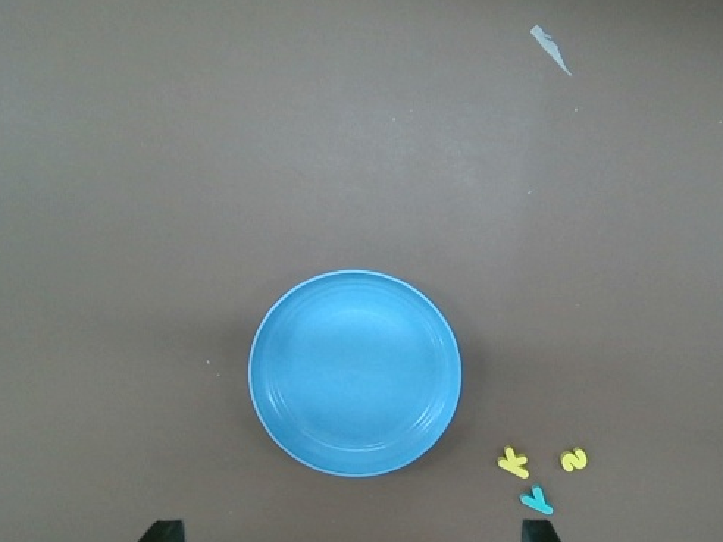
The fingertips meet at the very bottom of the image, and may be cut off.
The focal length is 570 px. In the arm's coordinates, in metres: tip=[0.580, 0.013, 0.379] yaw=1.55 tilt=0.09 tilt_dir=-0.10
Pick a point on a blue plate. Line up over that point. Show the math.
Blue plate: pixel (356, 375)
Going straight down, the gripper lands at: (383, 313)
Error right in the picture ≈ -0.027 m
Error up in the picture ≈ -0.061 m
Picture right, in the arm's axes = (cos(yaw), sin(yaw)) = (cos(1.55), sin(1.55)) = (0.021, 1.000)
Picture up, in the arm's axes = (-sin(yaw), cos(yaw)) = (-1.000, 0.021)
Move = error right × picture right + error up × picture up = -0.027 × (0.021, 1.000) + (-0.061) × (-1.000, 0.021) = (0.060, -0.028) m
New position = tip + move = (0.580, 0.013) + (0.060, -0.028) = (0.640, -0.015) m
Length of the move = √(0.060² + (-0.028)²) = 0.066 m
Lined up before moving (within 0.02 m)? 0.066 ≥ 0.02, so no
